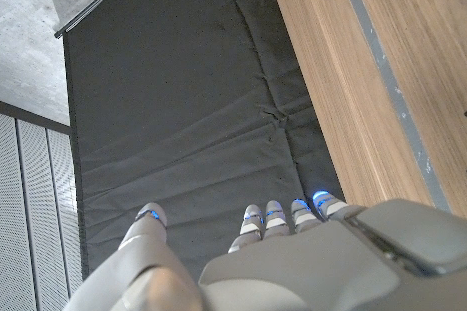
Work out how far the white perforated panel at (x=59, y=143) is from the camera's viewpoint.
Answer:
169.7 centimeters
